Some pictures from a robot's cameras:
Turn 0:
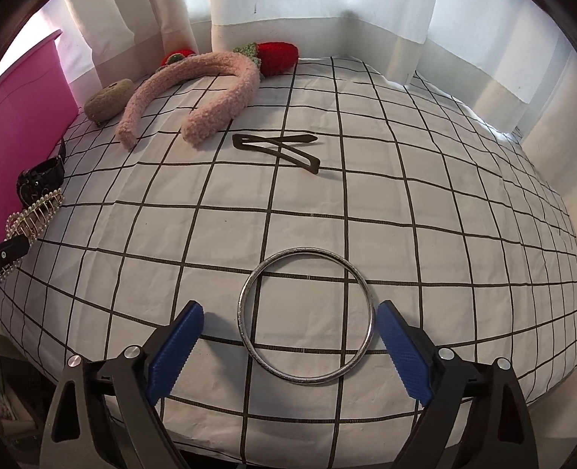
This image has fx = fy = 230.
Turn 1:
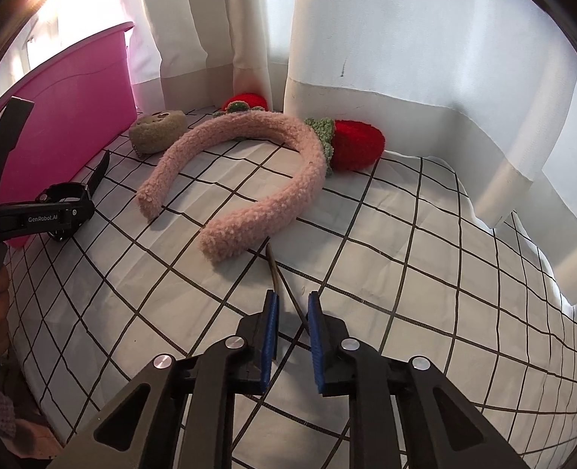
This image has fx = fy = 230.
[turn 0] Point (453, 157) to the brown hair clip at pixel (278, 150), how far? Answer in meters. 0.165 metres.
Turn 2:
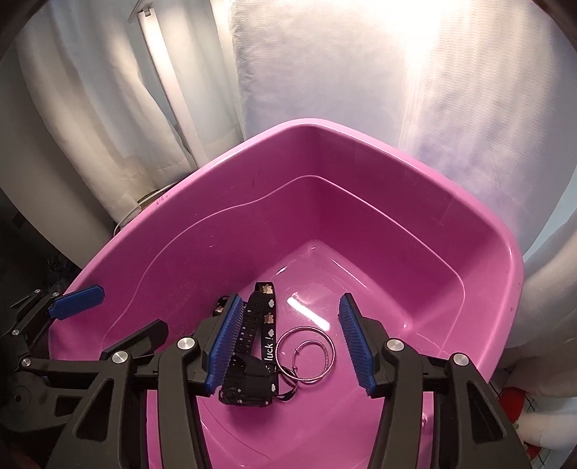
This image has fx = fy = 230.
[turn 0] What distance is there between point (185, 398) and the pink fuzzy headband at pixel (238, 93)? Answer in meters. 0.223 metres.
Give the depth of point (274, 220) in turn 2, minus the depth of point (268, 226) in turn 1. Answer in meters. 0.130 metres.
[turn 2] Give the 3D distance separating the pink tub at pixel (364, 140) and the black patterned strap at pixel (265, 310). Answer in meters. 0.222 metres.
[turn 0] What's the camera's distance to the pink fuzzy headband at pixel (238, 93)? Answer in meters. 0.170 metres.
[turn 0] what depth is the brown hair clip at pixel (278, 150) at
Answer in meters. 0.167 metres.
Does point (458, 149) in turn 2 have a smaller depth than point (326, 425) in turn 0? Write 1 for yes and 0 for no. 0
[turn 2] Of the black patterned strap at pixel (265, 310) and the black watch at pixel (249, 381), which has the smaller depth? The black watch.
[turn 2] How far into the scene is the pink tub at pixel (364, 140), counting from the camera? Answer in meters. 0.186 metres.
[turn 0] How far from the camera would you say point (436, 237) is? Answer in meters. 0.135 metres.
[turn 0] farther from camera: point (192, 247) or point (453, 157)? Point (453, 157).
